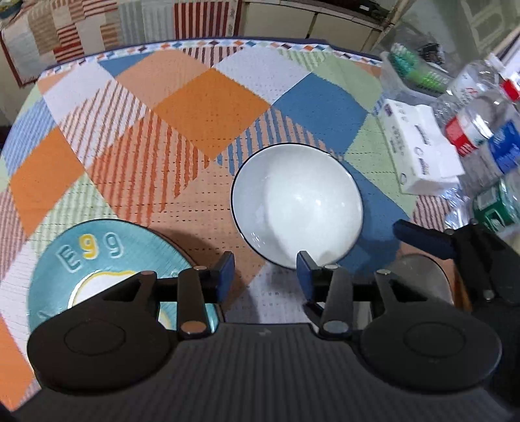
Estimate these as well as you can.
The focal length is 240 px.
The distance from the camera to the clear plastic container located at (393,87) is 352 millimeters.
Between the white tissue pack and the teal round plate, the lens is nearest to the teal round plate.
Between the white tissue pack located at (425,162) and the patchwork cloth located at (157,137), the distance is 344 millimeters.
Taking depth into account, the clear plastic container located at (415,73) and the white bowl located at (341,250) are 325 millimeters apart.
